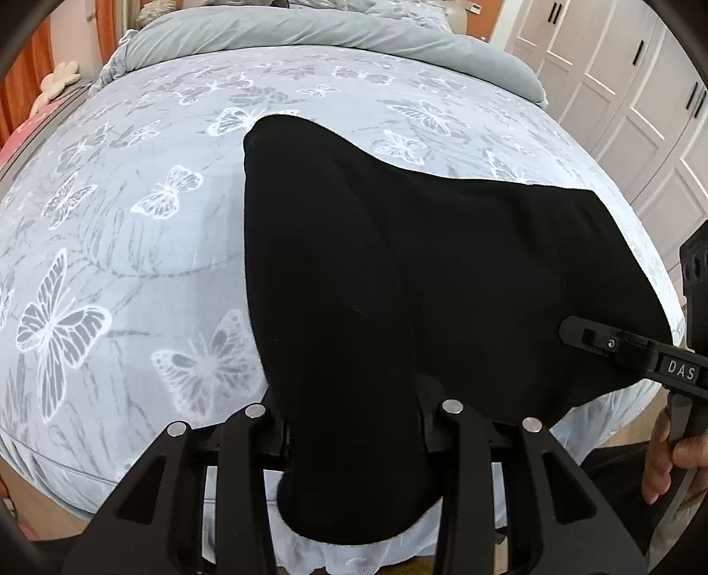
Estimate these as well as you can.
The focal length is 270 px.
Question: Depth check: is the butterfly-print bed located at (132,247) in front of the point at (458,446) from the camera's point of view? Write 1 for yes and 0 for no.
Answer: 0

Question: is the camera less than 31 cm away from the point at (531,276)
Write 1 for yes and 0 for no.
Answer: 1

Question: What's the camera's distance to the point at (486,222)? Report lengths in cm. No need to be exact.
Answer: Approx. 18 cm

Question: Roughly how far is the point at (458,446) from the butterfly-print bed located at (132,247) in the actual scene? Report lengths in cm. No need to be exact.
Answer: Approx. 25 cm

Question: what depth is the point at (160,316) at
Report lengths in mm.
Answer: Approx. 149 mm

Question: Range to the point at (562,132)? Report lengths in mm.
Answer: Approx. 611 mm

